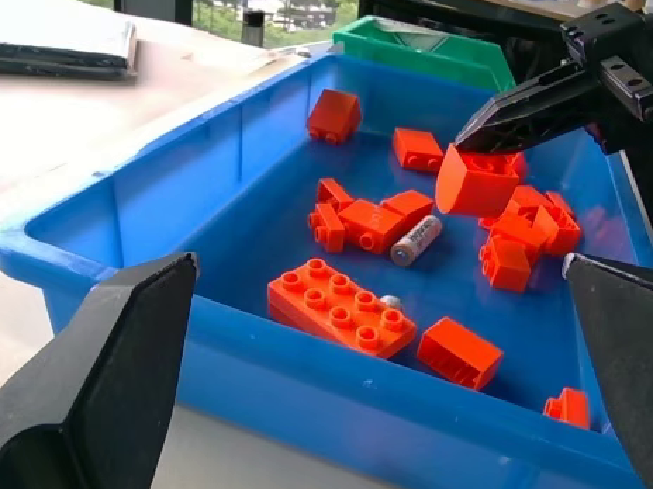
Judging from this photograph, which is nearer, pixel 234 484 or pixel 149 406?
pixel 149 406

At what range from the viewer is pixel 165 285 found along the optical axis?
8.7cm

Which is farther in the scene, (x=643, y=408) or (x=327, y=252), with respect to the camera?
(x=327, y=252)

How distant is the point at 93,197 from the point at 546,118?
0.714 ft

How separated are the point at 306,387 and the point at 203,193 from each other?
0.152 m

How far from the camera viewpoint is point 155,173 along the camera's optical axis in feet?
0.814

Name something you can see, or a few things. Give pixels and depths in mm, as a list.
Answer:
- hollow orange toy brick (476, 180): 287 mm

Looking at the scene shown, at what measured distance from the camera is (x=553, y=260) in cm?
32.4

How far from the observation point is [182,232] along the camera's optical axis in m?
0.286

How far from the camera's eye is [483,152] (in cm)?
30.3

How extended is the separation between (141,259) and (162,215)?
0.89 inches

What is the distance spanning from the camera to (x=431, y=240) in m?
0.318

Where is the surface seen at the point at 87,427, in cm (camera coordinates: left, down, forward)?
(2.6, 2.0, 6.1)

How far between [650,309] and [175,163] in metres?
0.223

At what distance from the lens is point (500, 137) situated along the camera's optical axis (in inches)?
11.65

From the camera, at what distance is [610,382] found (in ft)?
0.291

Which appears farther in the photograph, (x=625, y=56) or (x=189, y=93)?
(x=189, y=93)

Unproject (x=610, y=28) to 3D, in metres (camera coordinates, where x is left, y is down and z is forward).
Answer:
(-0.126, -0.096, 0.243)
